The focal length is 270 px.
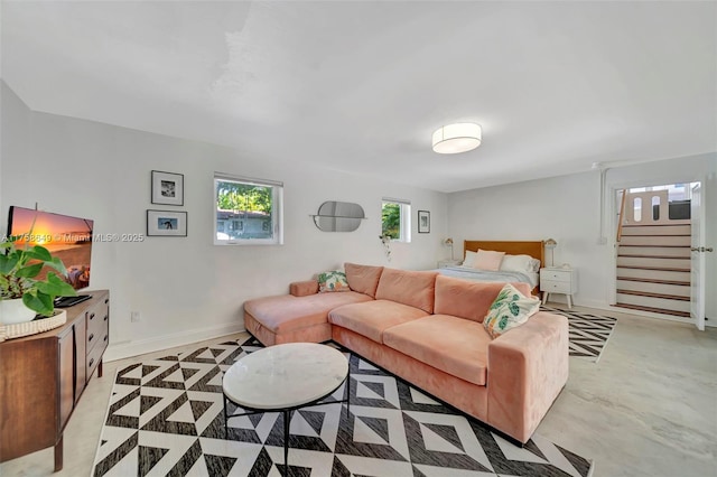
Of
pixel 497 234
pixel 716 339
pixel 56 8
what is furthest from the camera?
pixel 497 234

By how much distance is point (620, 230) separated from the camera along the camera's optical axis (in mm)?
4695

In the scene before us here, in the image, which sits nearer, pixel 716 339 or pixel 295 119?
pixel 295 119

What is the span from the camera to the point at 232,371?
161cm

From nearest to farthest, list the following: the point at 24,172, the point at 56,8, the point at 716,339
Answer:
the point at 56,8
the point at 24,172
the point at 716,339

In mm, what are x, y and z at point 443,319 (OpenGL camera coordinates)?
(758, -727, -2391)

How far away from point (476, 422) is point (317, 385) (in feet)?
3.46

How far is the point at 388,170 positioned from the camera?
4309mm

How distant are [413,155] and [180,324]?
336cm

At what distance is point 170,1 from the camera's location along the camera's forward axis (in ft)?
4.05

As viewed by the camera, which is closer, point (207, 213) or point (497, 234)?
point (207, 213)

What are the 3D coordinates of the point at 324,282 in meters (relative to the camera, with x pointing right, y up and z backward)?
(-0.47, -0.61, -3.68)

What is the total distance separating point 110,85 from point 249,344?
98.5 inches

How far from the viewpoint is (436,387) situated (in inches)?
73.3

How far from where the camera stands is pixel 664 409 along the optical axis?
5.94ft

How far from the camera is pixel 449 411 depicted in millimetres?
1790

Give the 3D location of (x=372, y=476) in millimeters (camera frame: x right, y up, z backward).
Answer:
(69, -1165, -1306)

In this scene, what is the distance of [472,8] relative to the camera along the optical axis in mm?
1263

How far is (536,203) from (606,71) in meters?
3.66

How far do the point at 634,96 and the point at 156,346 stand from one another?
15.6 ft

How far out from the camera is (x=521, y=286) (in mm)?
2316

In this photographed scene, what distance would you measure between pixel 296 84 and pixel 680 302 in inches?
235

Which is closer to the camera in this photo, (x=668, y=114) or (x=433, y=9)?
(x=433, y=9)
